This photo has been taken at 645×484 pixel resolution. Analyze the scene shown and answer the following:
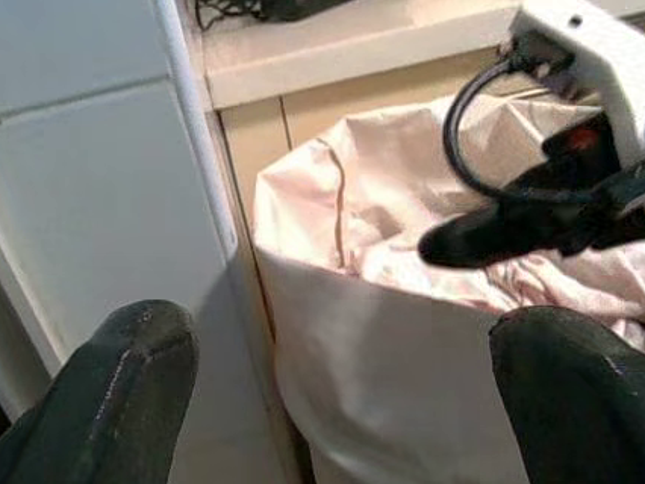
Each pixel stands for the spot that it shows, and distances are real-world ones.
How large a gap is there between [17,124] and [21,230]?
6.4 centimetres

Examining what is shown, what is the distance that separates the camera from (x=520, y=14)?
0.26 meters

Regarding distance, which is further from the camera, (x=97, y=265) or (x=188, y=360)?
(x=97, y=265)

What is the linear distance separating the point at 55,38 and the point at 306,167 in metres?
0.22

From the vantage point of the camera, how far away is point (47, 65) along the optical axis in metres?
0.31

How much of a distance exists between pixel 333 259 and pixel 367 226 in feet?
0.16

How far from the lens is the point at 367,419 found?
33.8 centimetres

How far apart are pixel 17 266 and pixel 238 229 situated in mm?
136

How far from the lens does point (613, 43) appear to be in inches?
10.13

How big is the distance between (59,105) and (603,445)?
1.026 ft

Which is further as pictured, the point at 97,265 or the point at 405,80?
the point at 405,80

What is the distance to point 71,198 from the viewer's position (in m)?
0.34

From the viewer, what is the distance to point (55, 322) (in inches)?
15.00

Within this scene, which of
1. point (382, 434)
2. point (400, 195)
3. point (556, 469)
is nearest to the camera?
point (556, 469)

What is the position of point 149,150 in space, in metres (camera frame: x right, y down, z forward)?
(-0.096, -0.051, 0.342)

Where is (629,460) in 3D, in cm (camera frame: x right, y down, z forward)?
(3.3, 2.4, 6.7)

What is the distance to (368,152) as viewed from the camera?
520 millimetres

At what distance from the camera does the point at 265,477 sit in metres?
0.51

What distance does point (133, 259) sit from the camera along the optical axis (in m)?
0.37

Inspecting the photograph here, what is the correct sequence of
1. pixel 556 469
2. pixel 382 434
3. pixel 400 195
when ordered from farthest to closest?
1. pixel 400 195
2. pixel 382 434
3. pixel 556 469

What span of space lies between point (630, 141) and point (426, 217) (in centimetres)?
26.4

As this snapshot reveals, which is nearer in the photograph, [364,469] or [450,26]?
[364,469]

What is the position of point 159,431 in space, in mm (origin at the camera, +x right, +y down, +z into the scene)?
(-22, 26, 82)
